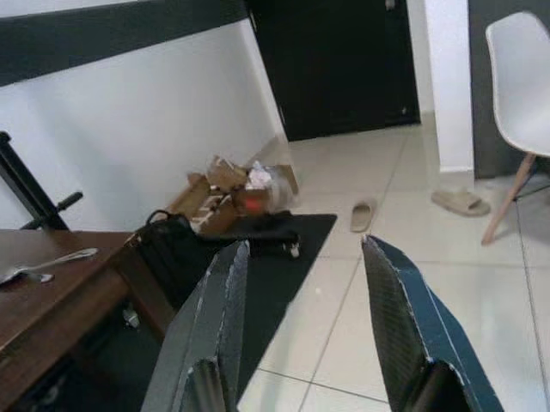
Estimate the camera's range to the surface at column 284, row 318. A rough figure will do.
It's about 1.10 meters away.
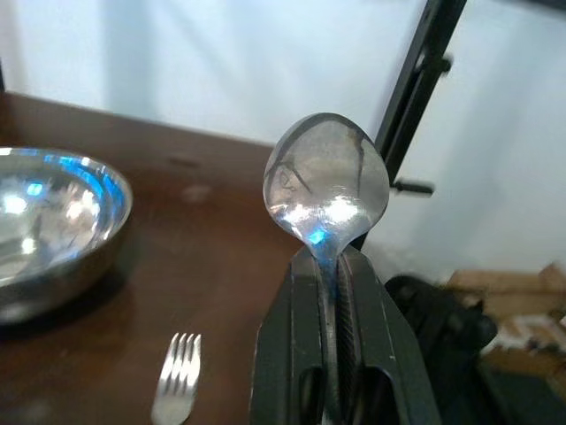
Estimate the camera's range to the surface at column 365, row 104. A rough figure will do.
It's about 0.85 meters away.
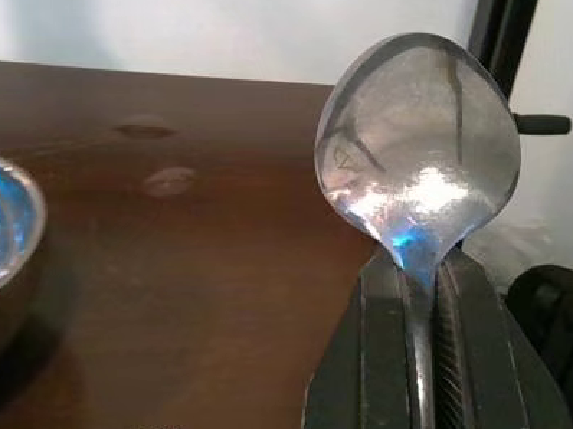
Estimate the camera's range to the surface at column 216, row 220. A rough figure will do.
It's about 0.39 meters away.
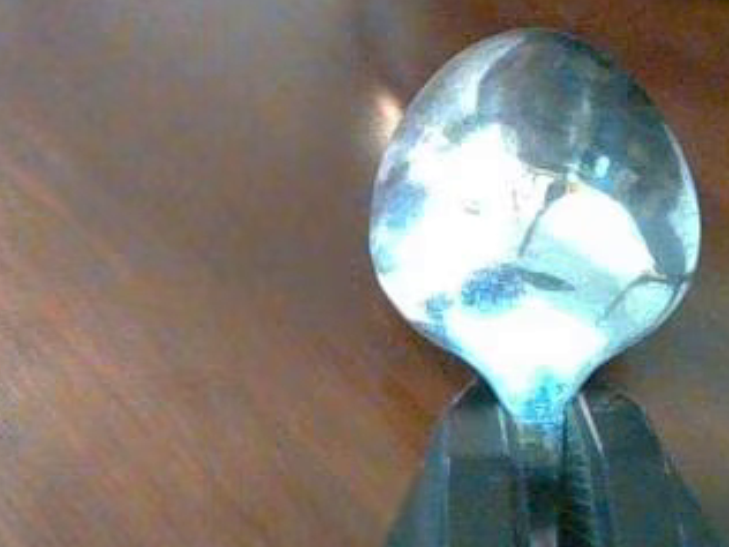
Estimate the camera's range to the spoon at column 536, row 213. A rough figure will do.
It's about 0.10 meters away.
